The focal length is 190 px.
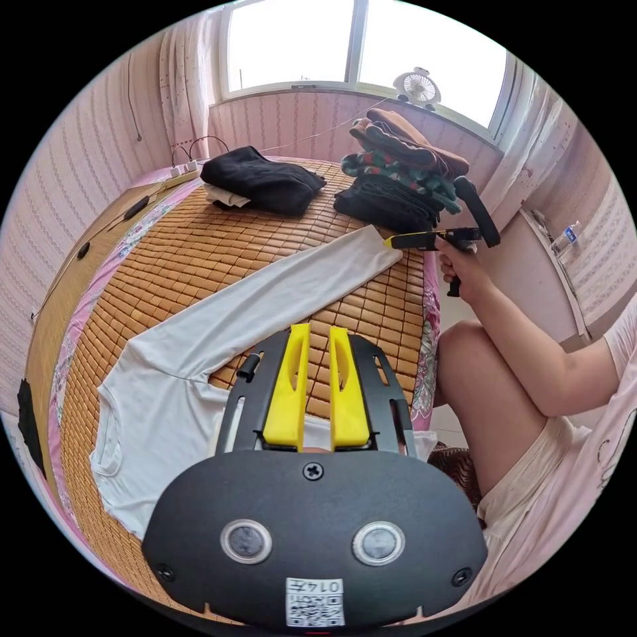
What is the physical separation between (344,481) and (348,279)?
349 mm

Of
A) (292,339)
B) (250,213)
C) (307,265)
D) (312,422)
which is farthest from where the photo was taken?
(250,213)

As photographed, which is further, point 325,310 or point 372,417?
point 325,310

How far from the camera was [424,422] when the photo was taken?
10.61 inches

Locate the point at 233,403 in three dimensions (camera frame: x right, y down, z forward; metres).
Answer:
(-0.036, 0.033, 0.069)

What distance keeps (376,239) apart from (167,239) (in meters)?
0.600

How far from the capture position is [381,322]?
0.327m

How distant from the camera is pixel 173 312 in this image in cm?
31.4

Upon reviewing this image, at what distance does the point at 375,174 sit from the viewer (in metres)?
0.378

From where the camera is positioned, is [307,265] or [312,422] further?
[307,265]

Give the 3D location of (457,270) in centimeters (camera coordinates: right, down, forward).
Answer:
(22.4, -8.9, 25.3)

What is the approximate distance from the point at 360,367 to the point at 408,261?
399mm

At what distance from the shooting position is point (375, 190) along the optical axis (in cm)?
41.0

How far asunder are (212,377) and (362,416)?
0.277 m

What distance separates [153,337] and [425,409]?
1.717 ft

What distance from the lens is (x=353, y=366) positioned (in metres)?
0.089

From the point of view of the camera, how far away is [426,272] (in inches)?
15.40

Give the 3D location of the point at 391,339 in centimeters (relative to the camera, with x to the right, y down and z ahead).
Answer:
(12.2, 2.7, 31.4)

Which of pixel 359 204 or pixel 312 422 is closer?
pixel 312 422

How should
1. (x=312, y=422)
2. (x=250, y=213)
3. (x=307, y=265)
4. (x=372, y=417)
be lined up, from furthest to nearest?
1. (x=250, y=213)
2. (x=307, y=265)
3. (x=312, y=422)
4. (x=372, y=417)

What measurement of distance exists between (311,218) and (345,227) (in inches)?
3.65

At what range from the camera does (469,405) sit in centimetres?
25.2

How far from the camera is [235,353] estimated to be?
28.3cm
